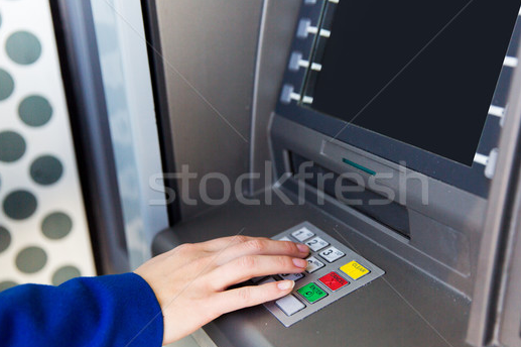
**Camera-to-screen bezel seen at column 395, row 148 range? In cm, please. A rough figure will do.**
Somewhere near 98 cm.

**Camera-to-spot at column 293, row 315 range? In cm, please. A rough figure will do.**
Somewhere near 90 cm.

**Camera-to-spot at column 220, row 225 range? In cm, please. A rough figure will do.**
Somewhere near 114 cm.

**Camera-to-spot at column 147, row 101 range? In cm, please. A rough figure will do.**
Somewhere near 107 cm.

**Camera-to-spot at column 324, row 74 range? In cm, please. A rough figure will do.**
Somewhere near 109 cm.

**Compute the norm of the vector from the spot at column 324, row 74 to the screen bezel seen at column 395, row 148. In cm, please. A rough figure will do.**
Roughly 19 cm in a straight line.

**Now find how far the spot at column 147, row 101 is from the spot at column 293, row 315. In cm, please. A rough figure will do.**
Roughly 42 cm.

